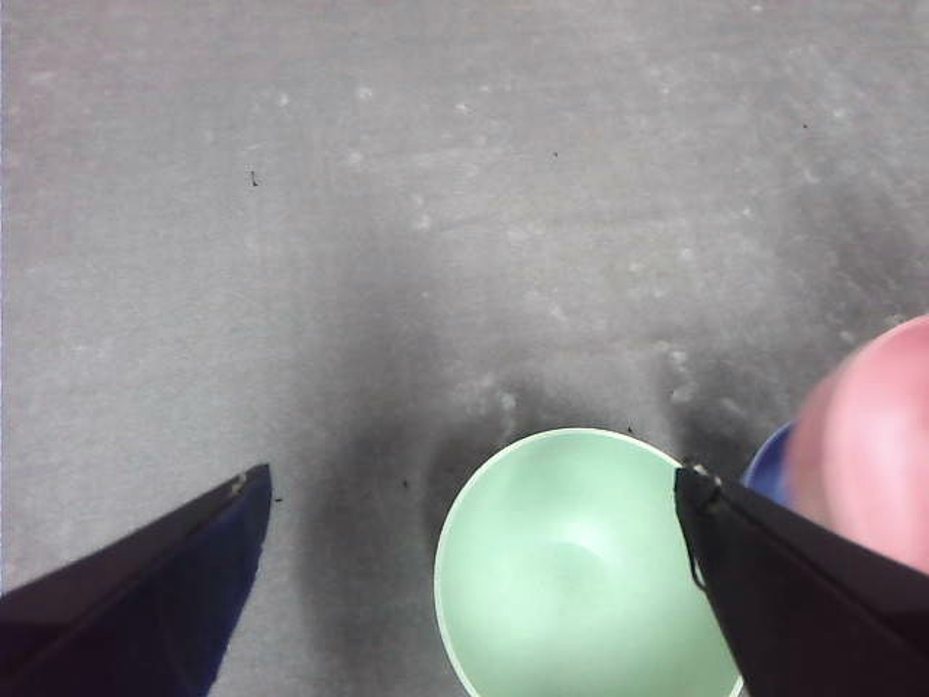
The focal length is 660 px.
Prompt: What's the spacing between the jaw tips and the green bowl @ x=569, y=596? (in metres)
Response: Approx. 0.264 meters

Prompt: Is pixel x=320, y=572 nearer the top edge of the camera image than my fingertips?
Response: No

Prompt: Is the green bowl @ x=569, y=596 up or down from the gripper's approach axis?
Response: Down

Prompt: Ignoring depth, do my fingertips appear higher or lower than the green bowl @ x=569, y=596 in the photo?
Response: Higher

